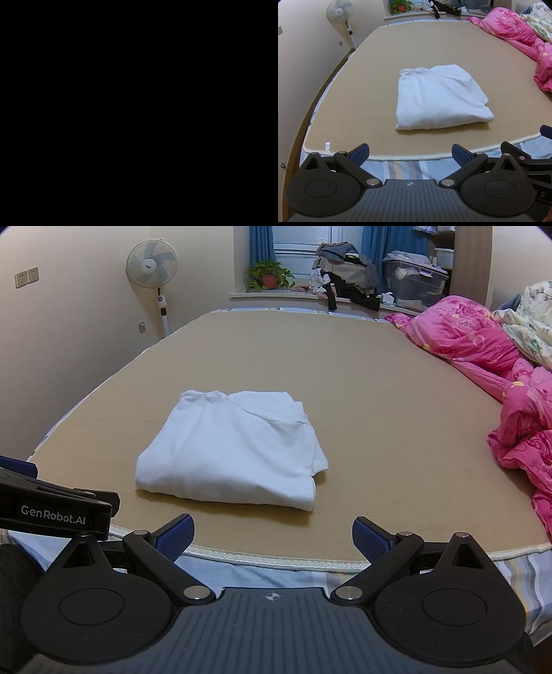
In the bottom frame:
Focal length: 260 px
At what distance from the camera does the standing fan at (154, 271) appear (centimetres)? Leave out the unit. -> 146.8
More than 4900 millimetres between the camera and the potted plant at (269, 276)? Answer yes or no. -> no
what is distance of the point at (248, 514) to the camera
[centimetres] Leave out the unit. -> 34.6
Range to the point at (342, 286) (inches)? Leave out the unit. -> 71.8
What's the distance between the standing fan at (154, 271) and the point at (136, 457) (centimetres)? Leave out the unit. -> 191.1
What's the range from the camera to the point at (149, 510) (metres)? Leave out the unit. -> 0.340
